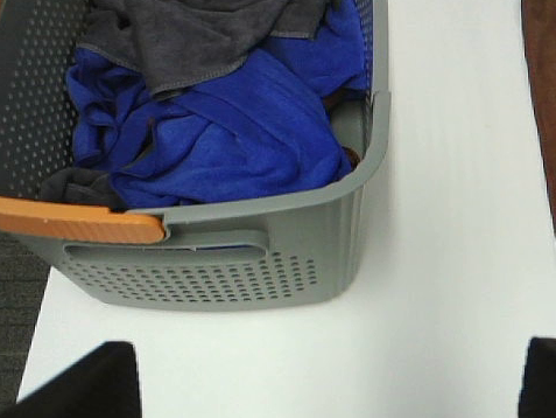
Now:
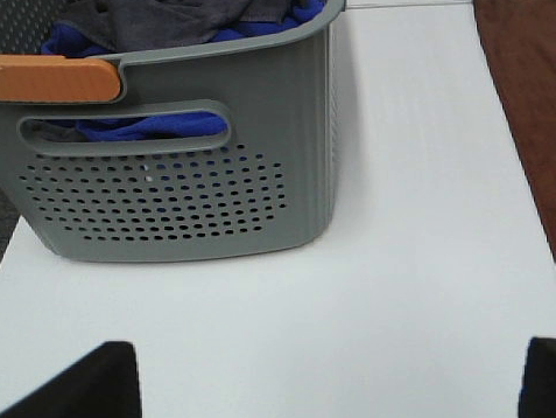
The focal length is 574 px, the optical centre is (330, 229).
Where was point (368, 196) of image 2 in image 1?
[395, 243]
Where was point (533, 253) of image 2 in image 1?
[550, 322]
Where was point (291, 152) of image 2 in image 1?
[325, 254]
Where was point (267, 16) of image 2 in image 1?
[299, 29]
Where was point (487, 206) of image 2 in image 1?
[512, 262]
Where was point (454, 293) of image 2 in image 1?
[471, 361]
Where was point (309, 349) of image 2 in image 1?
[333, 412]
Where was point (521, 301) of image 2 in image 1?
hidden
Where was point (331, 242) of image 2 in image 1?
[357, 295]
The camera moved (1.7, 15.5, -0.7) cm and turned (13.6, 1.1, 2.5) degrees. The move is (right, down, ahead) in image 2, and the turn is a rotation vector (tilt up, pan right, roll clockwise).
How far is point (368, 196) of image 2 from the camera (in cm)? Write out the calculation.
Same point in image 1: (395, 243)
Lens distortion: small
With the camera's turn undone = (395, 243) rotated by (-13.6, -1.1, -2.5) degrees = (389, 380)
Disparity in y = 380 - 196 = 184 px
Pixels from centre = 380 - 229 = 151 px
Depth = (focal length * move down - pixels from centre * move ahead) / disparity = (574 * 15.5 - 151 * (-0.7)) / 184 = (8897 - (-105.7)) / 184 = 9002.7 / 184 = 48.9 cm
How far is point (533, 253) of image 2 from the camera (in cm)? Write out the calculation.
Same point in image 1: (550, 322)
Lens distortion: small
With the camera's turn undone = (550, 322) rotated by (-13.6, -1.1, -2.5) degrees = (559, 459)
Disparity in y = 459 - 253 = 206 px
Pixels from centre = 459 - 229 = 230 px
Depth = (focal length * move down - pixels from centre * move ahead) / disparity = (574 * 15.5 - 230 * (-0.7)) / 206 = (8897 - (-161)) / 206 = 9058 / 206 = 44.0 cm
